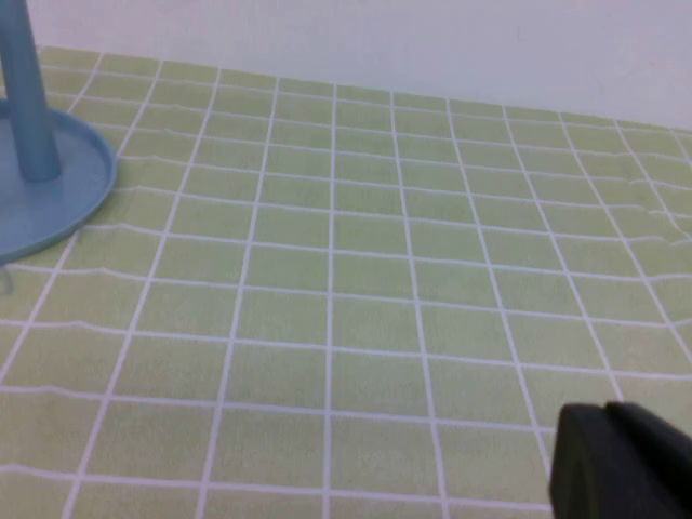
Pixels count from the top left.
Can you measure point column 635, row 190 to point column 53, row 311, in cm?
40.7cm
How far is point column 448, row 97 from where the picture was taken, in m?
0.579m
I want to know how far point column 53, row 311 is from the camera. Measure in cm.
32.5cm
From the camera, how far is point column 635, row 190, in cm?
49.2cm
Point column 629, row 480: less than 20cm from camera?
yes
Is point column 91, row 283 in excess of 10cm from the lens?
yes
